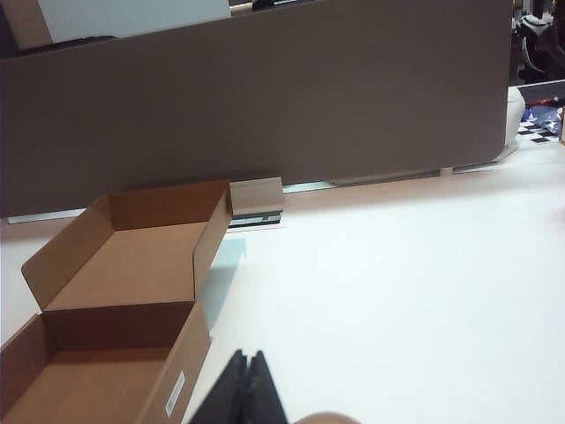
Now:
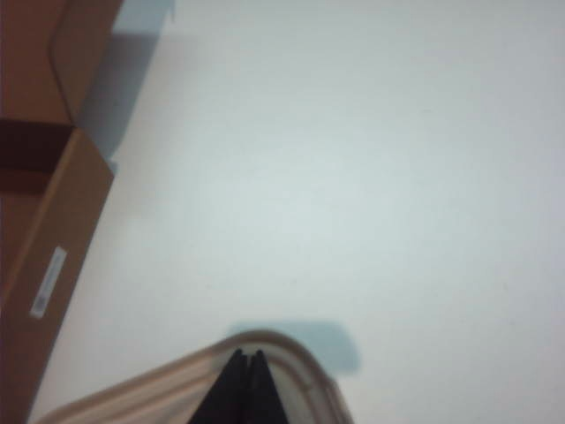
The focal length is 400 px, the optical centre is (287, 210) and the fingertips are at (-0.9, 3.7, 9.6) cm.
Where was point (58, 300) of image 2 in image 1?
[179, 408]
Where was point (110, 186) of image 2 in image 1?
[209, 348]
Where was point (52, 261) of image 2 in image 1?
[178, 380]
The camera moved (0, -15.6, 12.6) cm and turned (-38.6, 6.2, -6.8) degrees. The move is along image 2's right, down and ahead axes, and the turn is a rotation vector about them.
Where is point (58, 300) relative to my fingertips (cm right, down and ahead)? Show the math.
Same point in image 1: (179, 408)
Lens distortion: small
Corrected for the turn = (179, 408) rotated by (38.6, -6.2, 6.8) degrees = (134, 109)
Disparity in y = 109 − 300 = -191 px
Pixels from centre = 109 − 210 = -101 px
Depth = (focal length × move down − pixels from centre × move ahead) ÷ disparity = (400 × (-15.6) − (-101) × 12.6) ÷ (-191) = (-6240 − (-1272.6)) ÷ (-191) = -4967.4 ÷ (-191) = 26.0 cm
Right of the camera ≈ -14.7 cm
Down from the camera ≈ 5.8 cm
Offset = (right, down, depth) − fingertips = (-14.7, 5.8, 26.0) − (-0.9, 3.7, 9.6) = (-13.8, 2.1, 16.4) cm
Between the fingers? no
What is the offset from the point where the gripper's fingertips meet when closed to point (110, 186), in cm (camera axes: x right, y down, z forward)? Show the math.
Same point in image 1: (209, 348)
Lens distortion: small
Corrected for the turn = (209, 348) rotated by (38.6, -6.2, 6.8) degrees = (161, 54)
Disparity in y = 54 − 186 = -132 px
Pixels from centre = 54 − 210 = -156 px
Depth = (focal length × move down − pixels from centre × move ahead) ÷ disparity = (400 × (-15.6) − (-156) × 12.6) ÷ (-132) = (-6240 − (-1965.6)) ÷ (-132) = -4274.4 ÷ (-132) = 32.4 cm
Right of the camera = (x − centre x) × depth ÷ focal length = (110 − 287) × 32.4 ÷ 400 = -14.3 cm
Down from the camera = (y − centre y) × depth ÷ focal length = (186 − 210) × 32.4 ÷ 400 = -1.9 cm
Offset = (right, down, depth) − fingertips = (-14.3, -1.9, 32.4) − (-0.9, 3.7, 9.6) = (-13.4, -5.6, 22.8) cm
Between the fingers? no
